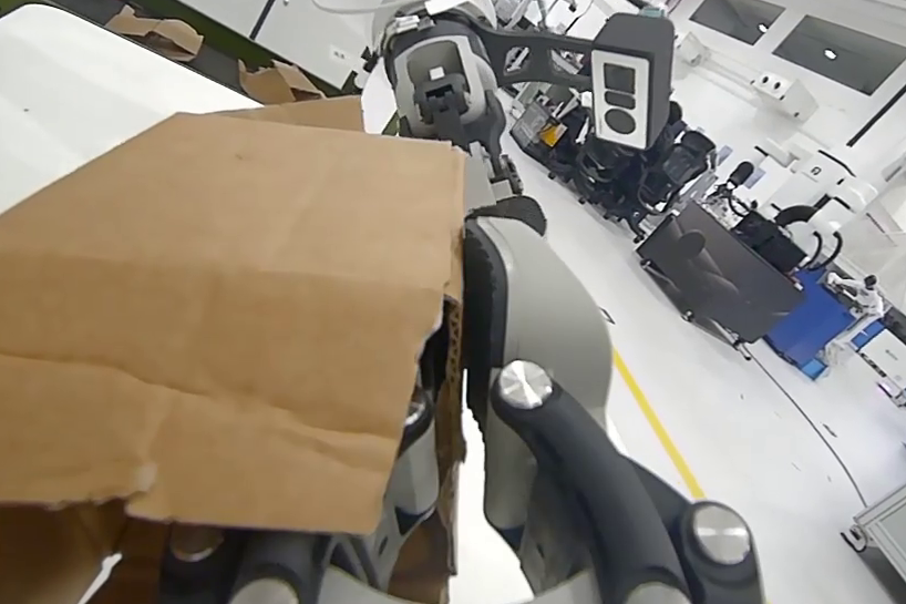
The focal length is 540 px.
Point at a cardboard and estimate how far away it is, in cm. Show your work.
Pixel: (175, 40)
Edge pixels: (118, 12), (200, 51)
Size in the image = √((200 − 118)² + (51 − 12)²) = 91 px
Physical size ≈ 17.8 cm
Distance from the camera = focal length × physical size ÷ size in the image = 540 × 17.8 ÷ 91 = 105.6 cm
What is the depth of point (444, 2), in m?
0.288
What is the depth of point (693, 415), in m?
2.648
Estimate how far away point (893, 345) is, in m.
5.910
